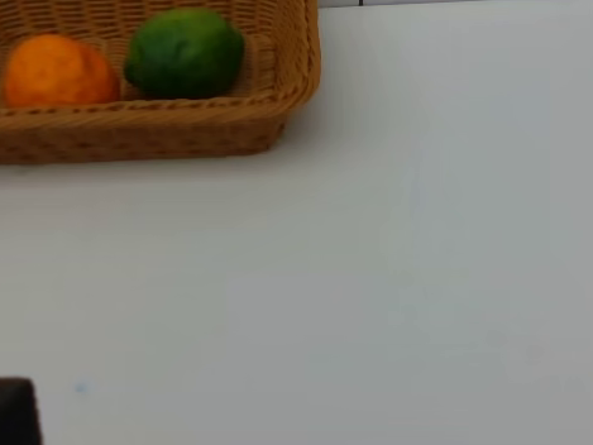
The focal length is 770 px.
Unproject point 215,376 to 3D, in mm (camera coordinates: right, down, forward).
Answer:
(-45, 86, 434)

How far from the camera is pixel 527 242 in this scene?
1.608 feet

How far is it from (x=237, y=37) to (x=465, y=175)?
19.8 centimetres

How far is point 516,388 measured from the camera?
42.1cm

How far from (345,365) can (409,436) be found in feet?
0.175

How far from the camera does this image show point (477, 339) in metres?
0.442

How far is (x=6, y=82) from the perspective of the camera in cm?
52.1

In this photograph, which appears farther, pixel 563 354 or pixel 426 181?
pixel 426 181

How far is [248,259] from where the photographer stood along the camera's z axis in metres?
0.490

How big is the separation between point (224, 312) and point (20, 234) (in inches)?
6.03

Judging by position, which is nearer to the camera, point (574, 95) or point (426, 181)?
point (426, 181)

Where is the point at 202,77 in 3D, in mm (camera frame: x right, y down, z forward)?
(-67, -104, 551)

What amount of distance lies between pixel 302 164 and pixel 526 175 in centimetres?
15.6

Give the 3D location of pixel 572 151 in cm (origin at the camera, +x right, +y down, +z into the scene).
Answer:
(19.5, -5.1, 54.5)

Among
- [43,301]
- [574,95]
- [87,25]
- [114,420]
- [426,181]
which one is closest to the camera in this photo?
[114,420]

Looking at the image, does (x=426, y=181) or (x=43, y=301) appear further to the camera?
(x=426, y=181)

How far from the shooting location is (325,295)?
0.469 metres

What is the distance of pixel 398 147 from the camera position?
556mm

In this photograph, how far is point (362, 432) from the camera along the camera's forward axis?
1.336 ft

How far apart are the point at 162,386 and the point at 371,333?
122mm

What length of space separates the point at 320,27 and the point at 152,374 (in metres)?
0.353

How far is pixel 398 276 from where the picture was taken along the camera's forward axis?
1.561 ft

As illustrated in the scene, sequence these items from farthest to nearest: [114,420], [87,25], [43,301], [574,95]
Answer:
[87,25] → [574,95] → [43,301] → [114,420]
